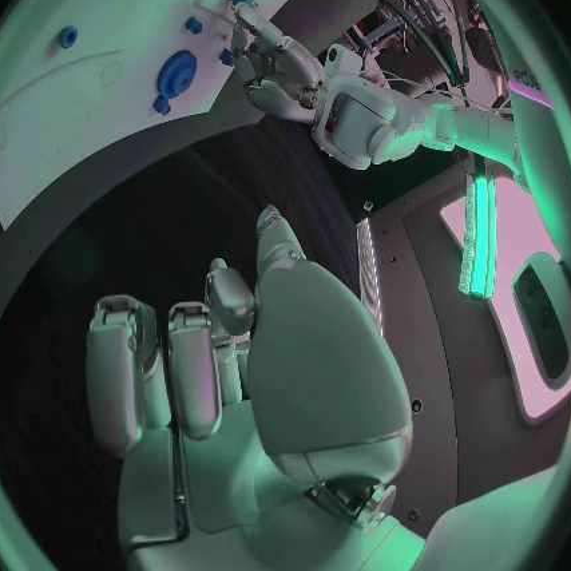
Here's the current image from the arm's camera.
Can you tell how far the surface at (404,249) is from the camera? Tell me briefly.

The depth of the surface at (404,249) is 2.054 m.

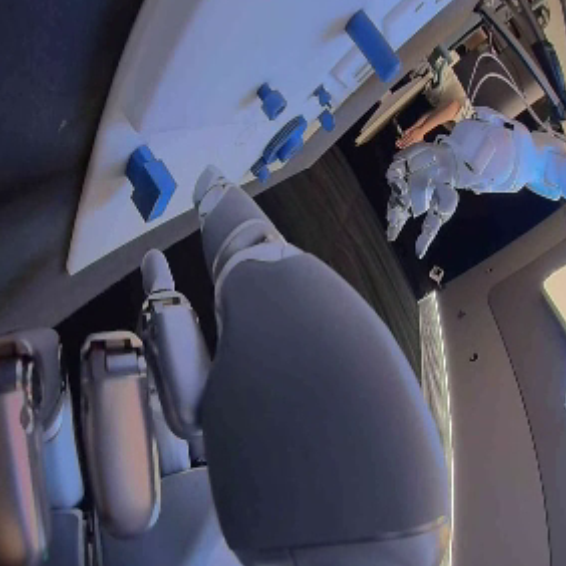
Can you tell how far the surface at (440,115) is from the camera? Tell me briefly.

The depth of the surface at (440,115) is 1.715 m.

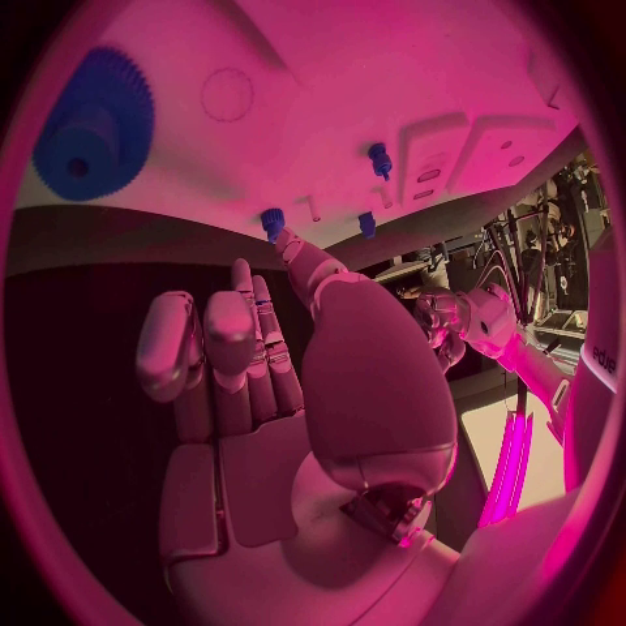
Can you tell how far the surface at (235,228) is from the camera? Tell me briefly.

The depth of the surface at (235,228) is 0.162 m.

